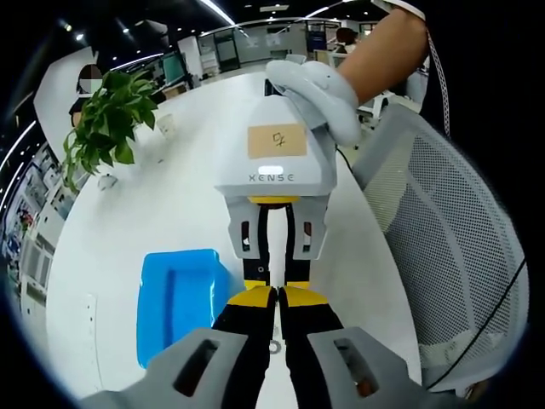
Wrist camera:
(1) Where in the image do you see any container, and how far from the camera (in millimeters)?
Solution: (174,298), 208 millimetres
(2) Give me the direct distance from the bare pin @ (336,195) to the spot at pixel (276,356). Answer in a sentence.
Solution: I can't tell, because I don't see any bare pin.
